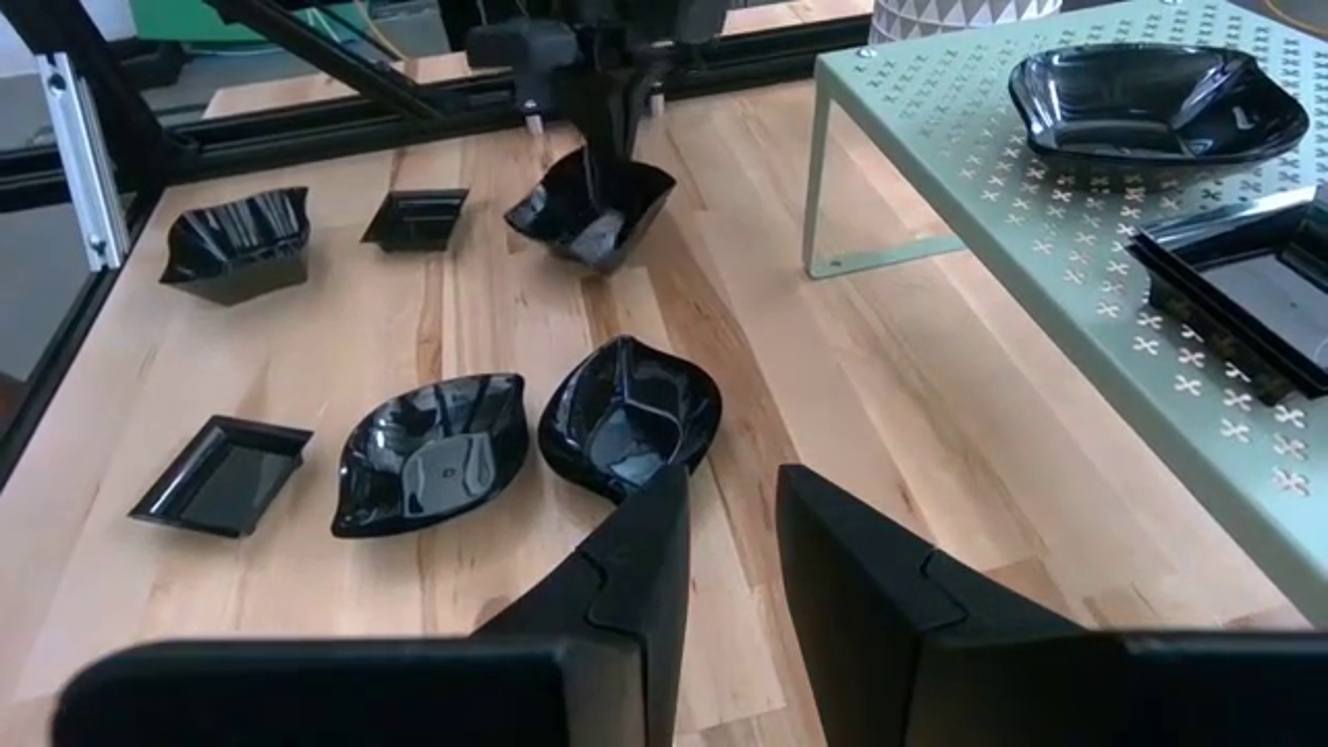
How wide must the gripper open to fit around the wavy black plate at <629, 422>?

8.2 cm

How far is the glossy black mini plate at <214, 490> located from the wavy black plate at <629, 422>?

20.9 cm

